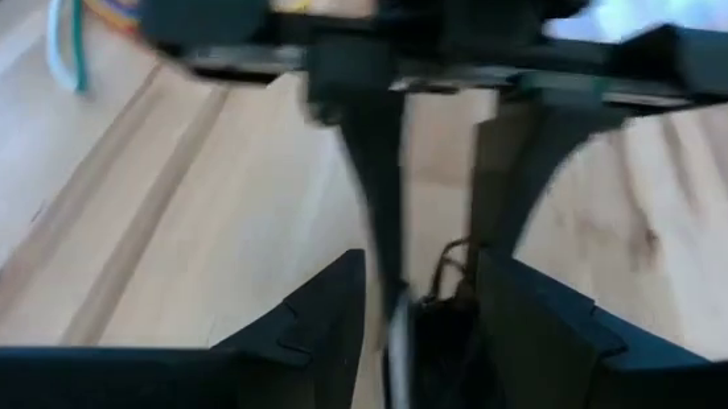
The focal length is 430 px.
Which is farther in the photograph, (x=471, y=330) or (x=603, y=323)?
(x=471, y=330)

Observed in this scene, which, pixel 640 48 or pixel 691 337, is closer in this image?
pixel 640 48

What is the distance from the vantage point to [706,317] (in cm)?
19.5

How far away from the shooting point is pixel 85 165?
0.757 feet

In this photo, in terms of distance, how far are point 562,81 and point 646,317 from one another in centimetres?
13.1

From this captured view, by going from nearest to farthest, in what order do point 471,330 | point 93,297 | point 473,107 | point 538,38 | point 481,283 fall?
point 481,283 → point 538,38 → point 471,330 → point 93,297 → point 473,107

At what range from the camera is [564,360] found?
62 millimetres

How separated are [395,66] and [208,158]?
15.0 centimetres

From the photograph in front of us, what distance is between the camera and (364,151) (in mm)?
126

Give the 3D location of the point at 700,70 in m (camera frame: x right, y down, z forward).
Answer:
(0.097, -0.039, 0.120)

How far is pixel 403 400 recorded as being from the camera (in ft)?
0.446

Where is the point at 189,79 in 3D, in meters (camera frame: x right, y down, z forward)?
(-0.112, -0.080, 0.273)

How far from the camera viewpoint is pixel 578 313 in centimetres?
6.7

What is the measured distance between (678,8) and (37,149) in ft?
1.569

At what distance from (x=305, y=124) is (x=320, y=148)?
2.1 cm

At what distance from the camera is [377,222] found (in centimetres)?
13.3

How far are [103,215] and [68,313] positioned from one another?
0.050m

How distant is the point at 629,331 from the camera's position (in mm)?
61

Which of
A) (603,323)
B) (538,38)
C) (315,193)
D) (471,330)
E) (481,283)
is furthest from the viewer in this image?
(315,193)

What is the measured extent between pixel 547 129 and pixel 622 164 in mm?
157

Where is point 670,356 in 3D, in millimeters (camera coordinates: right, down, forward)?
(38, 19, 53)

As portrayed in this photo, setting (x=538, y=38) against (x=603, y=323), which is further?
(x=538, y=38)

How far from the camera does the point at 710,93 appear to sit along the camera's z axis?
4.76 inches
